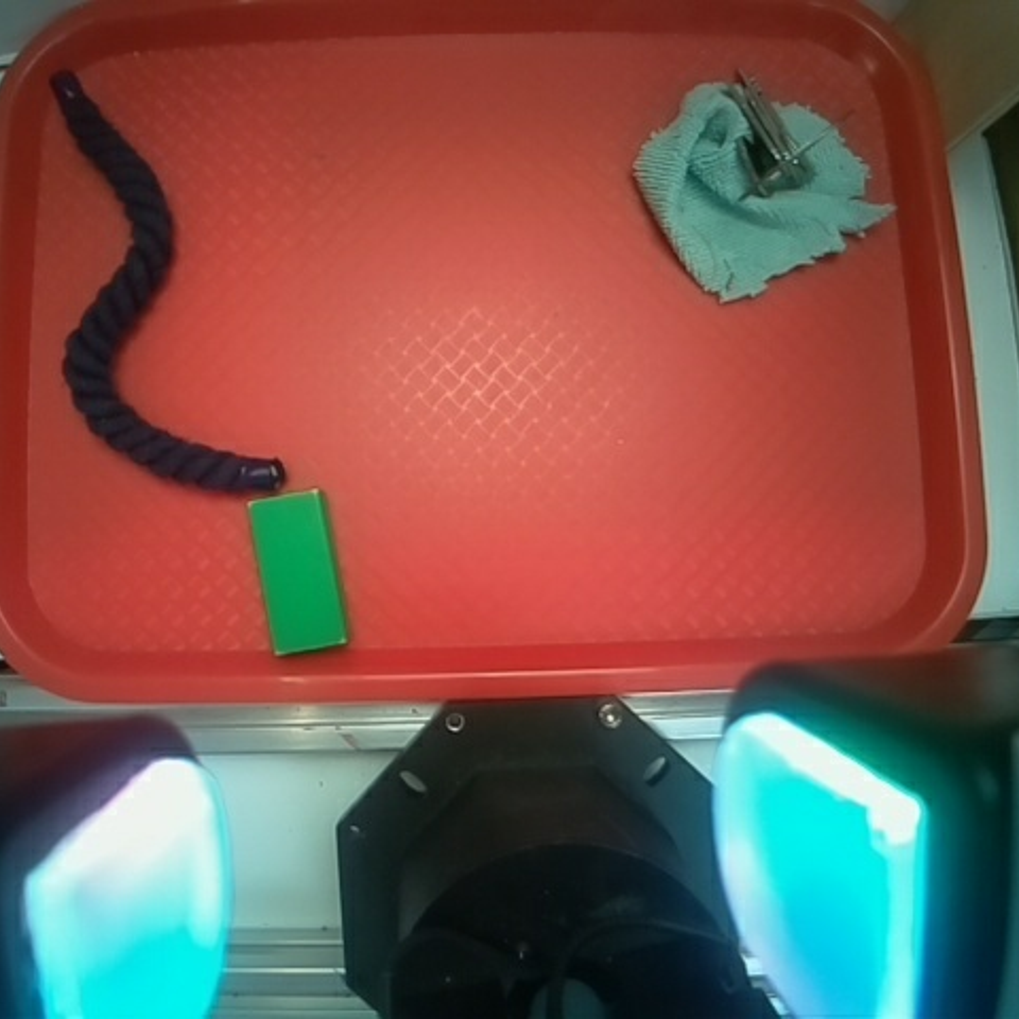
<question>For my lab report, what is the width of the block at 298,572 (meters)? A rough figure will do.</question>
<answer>I'd estimate 0.03 meters.</answer>
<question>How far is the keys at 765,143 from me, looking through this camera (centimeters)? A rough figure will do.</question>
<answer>Roughly 28 centimeters from the viewpoint.</answer>
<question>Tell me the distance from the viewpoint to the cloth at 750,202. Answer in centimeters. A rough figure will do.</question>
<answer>Around 28 centimeters.</answer>
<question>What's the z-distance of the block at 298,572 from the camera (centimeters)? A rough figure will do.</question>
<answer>It's 27 centimeters away.</answer>
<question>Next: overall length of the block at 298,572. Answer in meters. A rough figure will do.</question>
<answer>Best guess, 0.06 meters.</answer>
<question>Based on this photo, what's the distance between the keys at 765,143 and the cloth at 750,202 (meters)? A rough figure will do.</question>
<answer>Close to 0.03 meters.</answer>
